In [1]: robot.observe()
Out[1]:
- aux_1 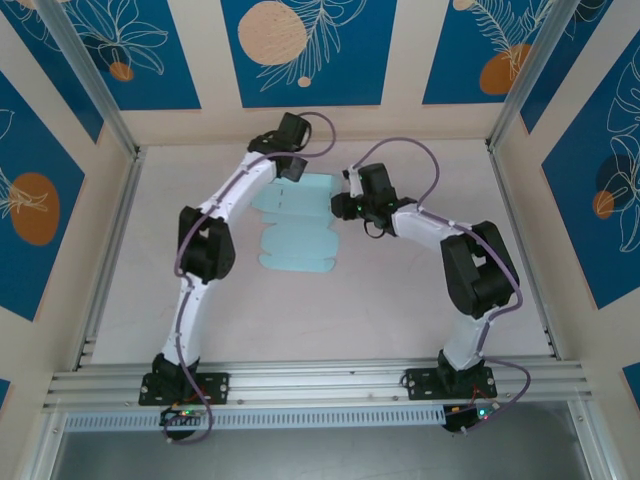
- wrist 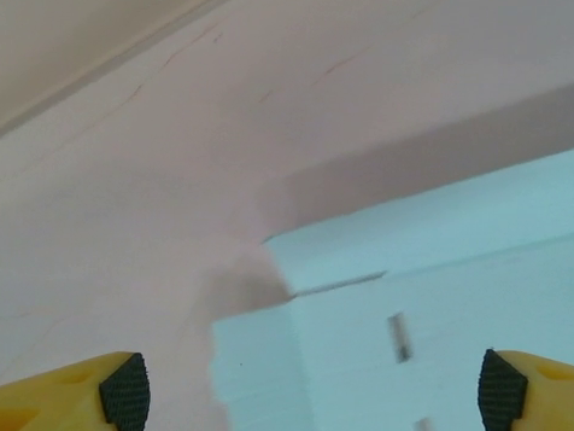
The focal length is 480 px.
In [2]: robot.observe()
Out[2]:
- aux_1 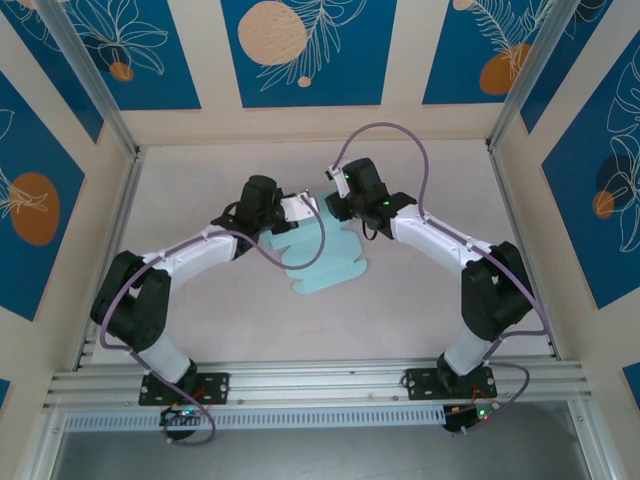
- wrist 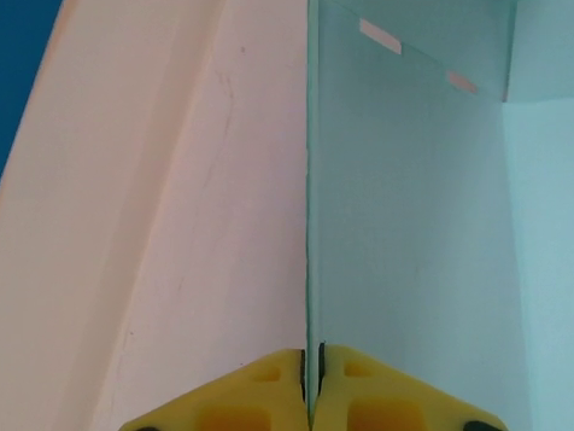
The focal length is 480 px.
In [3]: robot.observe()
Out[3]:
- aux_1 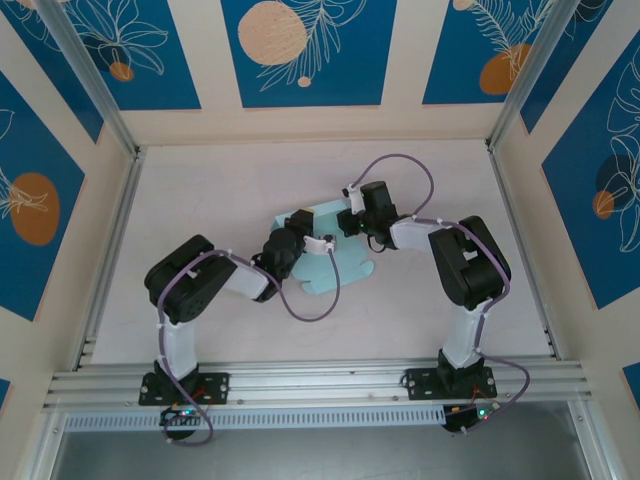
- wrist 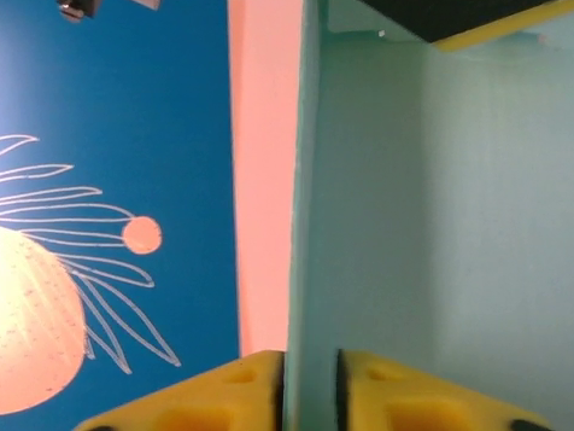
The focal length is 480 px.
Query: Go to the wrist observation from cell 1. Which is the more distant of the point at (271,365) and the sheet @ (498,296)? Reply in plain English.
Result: The point at (271,365) is more distant.
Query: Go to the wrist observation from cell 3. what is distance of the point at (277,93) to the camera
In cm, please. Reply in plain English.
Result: 45.7 centimeters or so.
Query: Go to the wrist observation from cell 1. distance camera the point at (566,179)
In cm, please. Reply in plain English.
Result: It's roughly 19.1 centimeters from the lens.
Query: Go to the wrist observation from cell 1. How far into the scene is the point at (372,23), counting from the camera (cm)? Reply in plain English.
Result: About 23.5 centimeters.
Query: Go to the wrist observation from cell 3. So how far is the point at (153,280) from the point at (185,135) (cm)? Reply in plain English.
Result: The distance is about 14.2 centimeters.
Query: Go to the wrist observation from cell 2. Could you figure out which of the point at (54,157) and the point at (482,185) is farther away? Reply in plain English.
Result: The point at (54,157) lies farther out.
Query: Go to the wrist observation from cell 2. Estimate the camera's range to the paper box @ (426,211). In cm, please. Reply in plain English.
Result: That's 15.3 centimeters.
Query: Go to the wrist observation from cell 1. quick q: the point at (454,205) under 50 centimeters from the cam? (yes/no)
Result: yes
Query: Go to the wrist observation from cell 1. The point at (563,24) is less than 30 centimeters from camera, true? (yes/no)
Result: yes
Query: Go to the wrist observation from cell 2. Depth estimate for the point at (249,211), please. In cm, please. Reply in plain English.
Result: It's roughly 35.6 centimeters from the lens.
